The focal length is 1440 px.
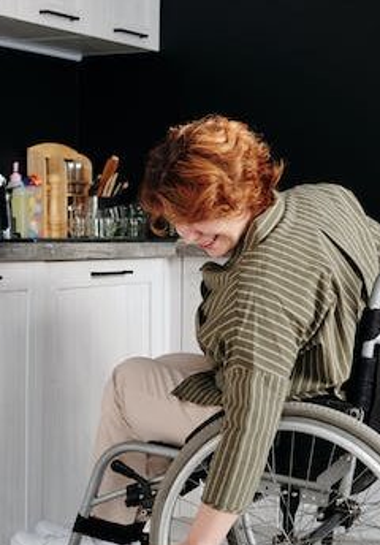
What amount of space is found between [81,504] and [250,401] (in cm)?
89

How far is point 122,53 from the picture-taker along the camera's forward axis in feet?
15.7

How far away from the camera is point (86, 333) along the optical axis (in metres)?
3.58

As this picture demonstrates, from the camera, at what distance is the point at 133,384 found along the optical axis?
117 inches

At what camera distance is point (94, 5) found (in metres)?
4.34

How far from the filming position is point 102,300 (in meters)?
3.65

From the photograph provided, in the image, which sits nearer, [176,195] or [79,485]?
[176,195]

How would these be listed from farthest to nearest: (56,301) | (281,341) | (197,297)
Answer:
(197,297), (56,301), (281,341)

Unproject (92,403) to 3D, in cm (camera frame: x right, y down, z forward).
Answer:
(-24, 33, 360)

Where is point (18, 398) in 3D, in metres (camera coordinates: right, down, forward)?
(-0.40, 0.29, 3.31)

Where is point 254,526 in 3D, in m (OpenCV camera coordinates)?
(0.15, 0.58, 3.30)

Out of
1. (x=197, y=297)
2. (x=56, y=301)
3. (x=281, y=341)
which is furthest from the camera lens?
(x=197, y=297)

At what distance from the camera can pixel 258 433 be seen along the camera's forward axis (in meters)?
2.55

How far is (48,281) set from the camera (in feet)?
11.2

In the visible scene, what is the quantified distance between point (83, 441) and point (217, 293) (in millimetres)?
968

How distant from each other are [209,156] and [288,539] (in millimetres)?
744

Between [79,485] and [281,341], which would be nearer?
[281,341]

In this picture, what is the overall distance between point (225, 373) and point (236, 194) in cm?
35

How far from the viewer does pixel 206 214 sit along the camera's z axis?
8.91 feet

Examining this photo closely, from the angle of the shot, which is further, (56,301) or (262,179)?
(56,301)

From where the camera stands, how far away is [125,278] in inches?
149

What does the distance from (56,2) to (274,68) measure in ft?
2.54

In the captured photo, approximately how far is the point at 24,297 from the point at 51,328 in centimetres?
15
